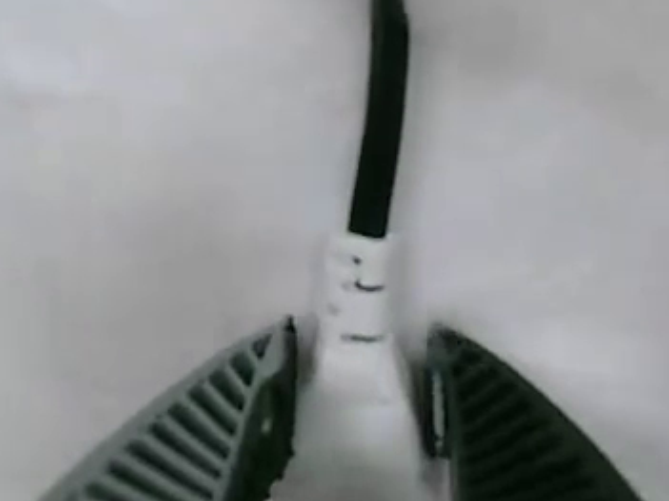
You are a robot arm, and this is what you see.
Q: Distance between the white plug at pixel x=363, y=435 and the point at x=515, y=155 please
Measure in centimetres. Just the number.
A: 4.4
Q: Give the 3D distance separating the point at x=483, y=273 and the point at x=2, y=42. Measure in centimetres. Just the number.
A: 7.2
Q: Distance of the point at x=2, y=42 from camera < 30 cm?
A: Yes
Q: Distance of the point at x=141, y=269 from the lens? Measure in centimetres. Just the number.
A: 12.7
